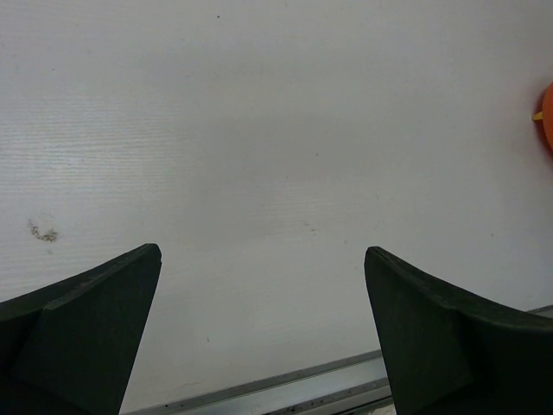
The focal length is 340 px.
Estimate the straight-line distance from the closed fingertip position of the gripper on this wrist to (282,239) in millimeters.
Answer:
153

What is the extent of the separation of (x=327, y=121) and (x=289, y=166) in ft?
0.21

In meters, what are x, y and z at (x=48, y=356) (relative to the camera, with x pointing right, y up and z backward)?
(-0.052, -0.033, -0.077)

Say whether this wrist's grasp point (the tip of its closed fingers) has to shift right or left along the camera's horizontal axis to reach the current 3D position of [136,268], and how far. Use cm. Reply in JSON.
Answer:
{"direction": "left", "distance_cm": 4.5}

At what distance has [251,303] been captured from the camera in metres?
0.29

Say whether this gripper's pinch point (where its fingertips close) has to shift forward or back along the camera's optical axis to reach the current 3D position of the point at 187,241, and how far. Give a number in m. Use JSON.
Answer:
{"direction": "forward", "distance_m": 0.126}

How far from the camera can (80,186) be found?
0.838 feet

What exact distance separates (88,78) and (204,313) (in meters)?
0.21

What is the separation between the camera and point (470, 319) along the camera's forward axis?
0.07 meters

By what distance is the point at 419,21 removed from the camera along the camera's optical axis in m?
0.38

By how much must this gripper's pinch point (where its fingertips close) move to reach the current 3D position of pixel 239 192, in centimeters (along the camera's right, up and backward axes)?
(-2.3, 3.5, -14.5)

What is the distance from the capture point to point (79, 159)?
0.844ft

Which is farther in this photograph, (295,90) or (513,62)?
(513,62)

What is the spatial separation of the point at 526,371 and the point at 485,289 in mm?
373

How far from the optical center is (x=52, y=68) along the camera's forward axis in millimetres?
259

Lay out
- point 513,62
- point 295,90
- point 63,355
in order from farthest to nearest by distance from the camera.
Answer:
point 513,62 > point 295,90 > point 63,355

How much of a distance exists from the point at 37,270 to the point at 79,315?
193 mm

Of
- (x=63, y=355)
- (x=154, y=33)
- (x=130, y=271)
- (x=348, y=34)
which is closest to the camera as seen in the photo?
(x=63, y=355)

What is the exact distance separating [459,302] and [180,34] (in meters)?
0.30

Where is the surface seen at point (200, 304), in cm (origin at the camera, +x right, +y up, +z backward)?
(-5.9, -7.5, -27.3)

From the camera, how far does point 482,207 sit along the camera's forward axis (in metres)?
0.38

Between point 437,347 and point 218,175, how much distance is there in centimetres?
23.4

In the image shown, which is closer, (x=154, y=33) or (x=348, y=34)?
(x=154, y=33)

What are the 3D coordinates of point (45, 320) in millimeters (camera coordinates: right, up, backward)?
(-52, -24, -76)

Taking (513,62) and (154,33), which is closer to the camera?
(154,33)

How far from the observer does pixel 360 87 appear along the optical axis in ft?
1.14

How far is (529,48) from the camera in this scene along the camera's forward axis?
43.8 cm
